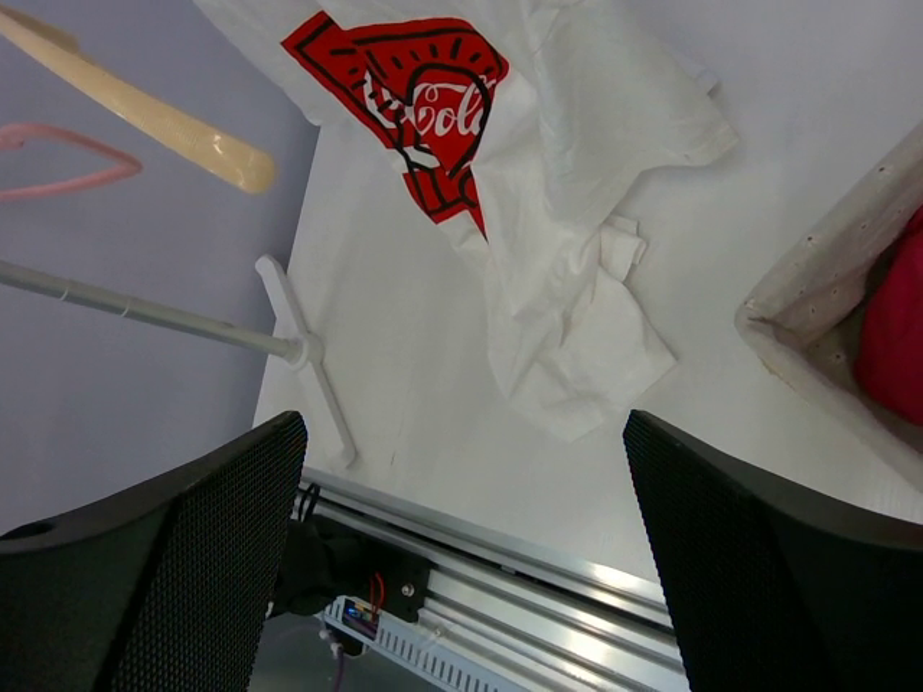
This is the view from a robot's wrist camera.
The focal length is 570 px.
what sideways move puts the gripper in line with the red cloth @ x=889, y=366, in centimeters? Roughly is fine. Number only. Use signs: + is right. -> +29
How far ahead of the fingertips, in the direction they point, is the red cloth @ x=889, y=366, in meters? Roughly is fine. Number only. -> 0.16
